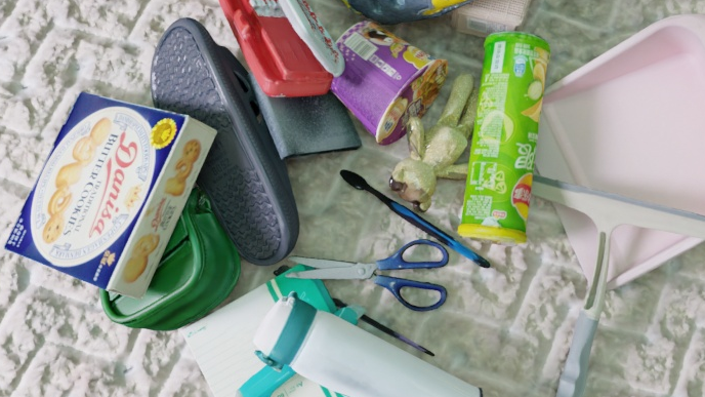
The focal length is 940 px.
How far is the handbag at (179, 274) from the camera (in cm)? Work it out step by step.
Edges: (210, 205), (107, 317)
Actual span parallel to the image plane ≈ 15.2 cm
Apparent span = sqrt((210 - 107)^2 + (317 - 205)^2) = 152 px
Distance = focal length * actual span / apparent span = 940 * 15.2 / 152 = 94.0 cm
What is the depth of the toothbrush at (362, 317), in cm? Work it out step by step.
Edges: (276, 269), (434, 353)
Actual span parallel to the image plane ≈ 18.5 cm
Apparent span = sqrt((434 - 276)^2 + (353 - 269)^2) = 179 px
Distance = focal length * actual span / apparent span = 940 * 18.5 / 179 = 97.2 cm
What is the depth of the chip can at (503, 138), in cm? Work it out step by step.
Edges: (519, 32), (492, 241)
Actual span parallel to the image plane ≈ 22.0 cm
Apparent span = sqrt((519 - 492)^2 + (241 - 32)^2) = 211 px
Distance = focal length * actual span / apparent span = 940 * 22.0 / 211 = 98.0 cm
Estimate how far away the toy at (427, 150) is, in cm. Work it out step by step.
Edges: (462, 73), (418, 211)
Actual span parallel to the image plane ≈ 15.5 cm
Apparent span = sqrt((462 - 418)^2 + (211 - 73)^2) = 145 px
Distance = focal length * actual span / apparent span = 940 * 15.5 / 145 = 100.5 cm
